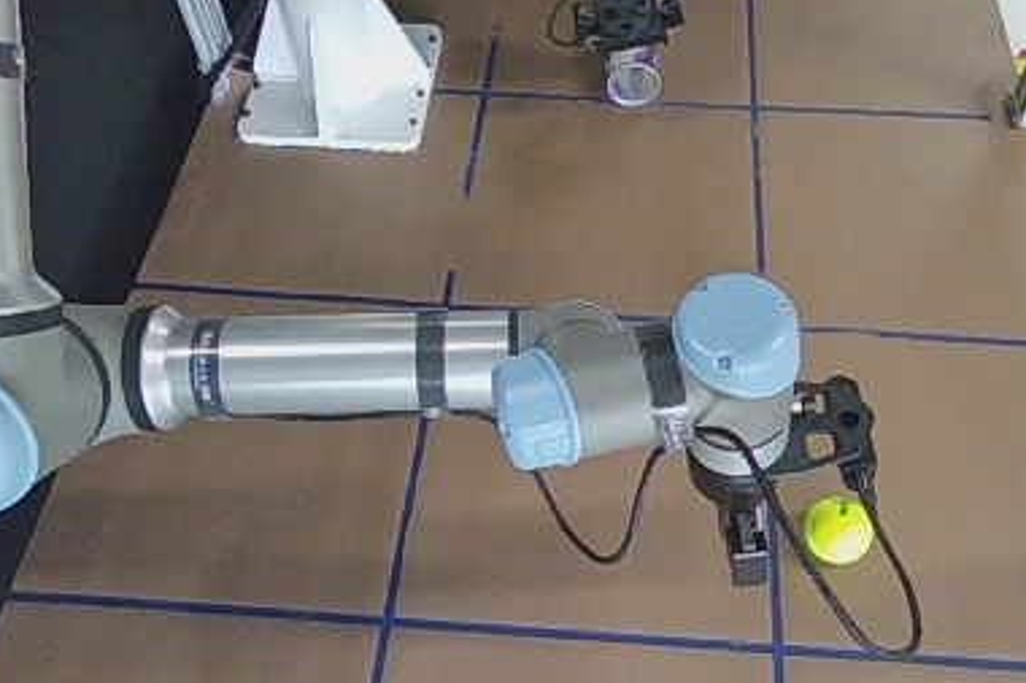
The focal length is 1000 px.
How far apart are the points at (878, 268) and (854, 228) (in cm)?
7.1
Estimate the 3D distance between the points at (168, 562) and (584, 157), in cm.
74.8
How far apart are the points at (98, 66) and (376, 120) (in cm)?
36.4
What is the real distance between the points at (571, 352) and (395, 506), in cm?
54.0
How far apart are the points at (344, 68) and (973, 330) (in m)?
0.902
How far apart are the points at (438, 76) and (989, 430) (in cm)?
90.8
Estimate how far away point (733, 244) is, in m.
1.308
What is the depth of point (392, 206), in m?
1.350
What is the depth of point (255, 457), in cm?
113.0
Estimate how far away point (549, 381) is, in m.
0.611
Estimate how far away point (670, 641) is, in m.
1.005
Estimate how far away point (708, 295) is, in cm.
60.5
